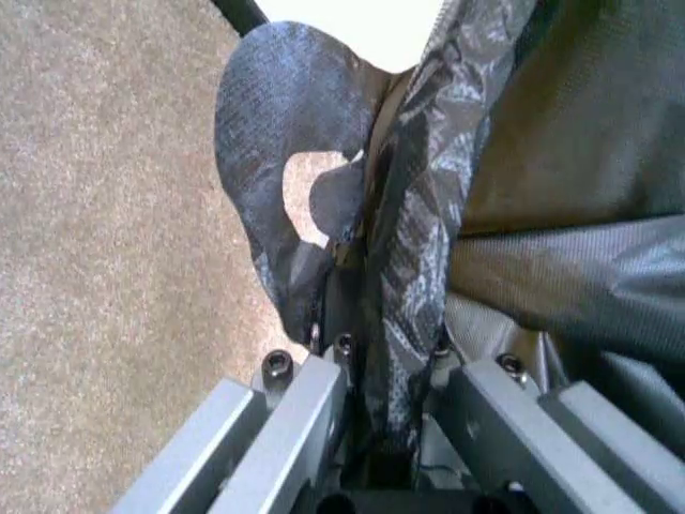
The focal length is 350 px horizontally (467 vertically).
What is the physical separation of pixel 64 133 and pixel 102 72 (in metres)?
0.065

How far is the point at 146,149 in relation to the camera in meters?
0.405

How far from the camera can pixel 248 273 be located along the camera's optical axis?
51.8 centimetres

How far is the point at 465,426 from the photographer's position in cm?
8.4

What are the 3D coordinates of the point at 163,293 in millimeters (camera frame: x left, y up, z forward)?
(212, -31, 418)

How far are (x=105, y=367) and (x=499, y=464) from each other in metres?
0.411

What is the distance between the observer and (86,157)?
35.9 cm

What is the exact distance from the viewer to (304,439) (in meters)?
0.070

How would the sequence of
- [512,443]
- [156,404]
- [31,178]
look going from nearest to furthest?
[512,443] < [31,178] < [156,404]

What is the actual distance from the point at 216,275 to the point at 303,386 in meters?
0.425

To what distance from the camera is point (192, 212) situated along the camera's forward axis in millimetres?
450

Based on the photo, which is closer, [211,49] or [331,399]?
[331,399]

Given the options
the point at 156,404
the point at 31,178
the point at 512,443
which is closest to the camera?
the point at 512,443

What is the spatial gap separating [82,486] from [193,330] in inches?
6.28

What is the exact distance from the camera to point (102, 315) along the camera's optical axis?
1.201ft

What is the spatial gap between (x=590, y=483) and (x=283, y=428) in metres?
0.056

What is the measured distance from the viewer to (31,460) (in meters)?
0.317

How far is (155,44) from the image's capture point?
0.415 m

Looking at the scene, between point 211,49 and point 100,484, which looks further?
point 211,49

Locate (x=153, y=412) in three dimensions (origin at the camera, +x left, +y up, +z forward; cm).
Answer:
(21.7, -13.4, 40.5)

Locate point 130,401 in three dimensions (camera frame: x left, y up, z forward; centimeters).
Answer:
(23.3, -11.8, 38.5)

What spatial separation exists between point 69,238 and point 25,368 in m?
0.097
